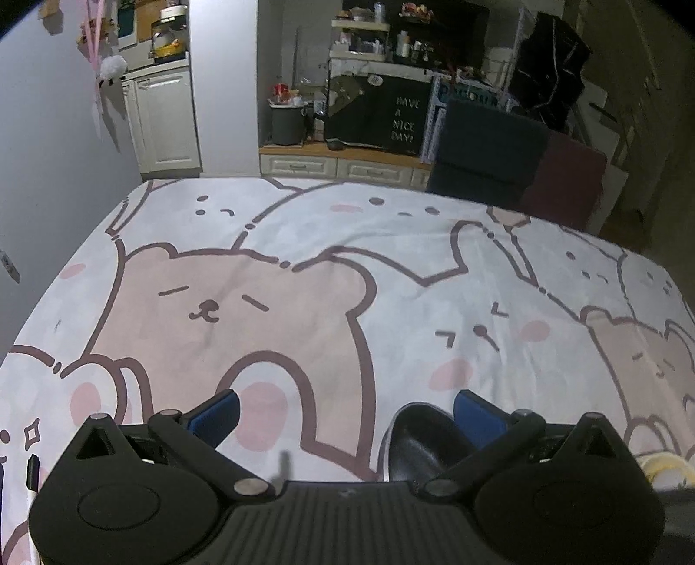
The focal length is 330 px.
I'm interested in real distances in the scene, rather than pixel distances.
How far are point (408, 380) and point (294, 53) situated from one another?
7.652ft

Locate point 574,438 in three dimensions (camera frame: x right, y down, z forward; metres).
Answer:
(0.063, 0.034, 0.070)

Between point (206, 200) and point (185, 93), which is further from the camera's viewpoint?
point (185, 93)

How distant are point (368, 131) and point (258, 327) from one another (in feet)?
6.26

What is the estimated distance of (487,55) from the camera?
4.898ft

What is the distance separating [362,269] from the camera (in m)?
0.38

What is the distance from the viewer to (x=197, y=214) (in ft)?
1.42

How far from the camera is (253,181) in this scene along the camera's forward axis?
50.8 centimetres

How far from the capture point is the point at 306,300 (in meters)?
0.34

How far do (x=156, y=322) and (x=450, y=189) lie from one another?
1111mm

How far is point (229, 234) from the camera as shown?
40.4 cm

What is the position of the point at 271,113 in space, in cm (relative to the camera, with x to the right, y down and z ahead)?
(-48.9, -133.2, 178.2)

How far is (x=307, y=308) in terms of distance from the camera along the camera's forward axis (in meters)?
0.33

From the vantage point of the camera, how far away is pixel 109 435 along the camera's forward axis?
7.1 centimetres

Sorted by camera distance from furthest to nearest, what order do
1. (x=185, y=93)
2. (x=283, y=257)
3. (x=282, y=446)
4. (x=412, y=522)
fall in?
(x=185, y=93), (x=283, y=257), (x=282, y=446), (x=412, y=522)

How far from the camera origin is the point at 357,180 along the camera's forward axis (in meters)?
1.99

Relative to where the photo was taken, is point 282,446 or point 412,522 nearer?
point 412,522

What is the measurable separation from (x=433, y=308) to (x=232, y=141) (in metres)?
2.01

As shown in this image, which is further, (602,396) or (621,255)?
(621,255)

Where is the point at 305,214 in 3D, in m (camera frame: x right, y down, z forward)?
(-0.059, -0.148, 0.445)

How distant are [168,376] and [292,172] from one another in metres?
1.99

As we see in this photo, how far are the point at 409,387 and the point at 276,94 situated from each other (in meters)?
2.09

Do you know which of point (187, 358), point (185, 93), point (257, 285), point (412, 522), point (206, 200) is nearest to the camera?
point (412, 522)
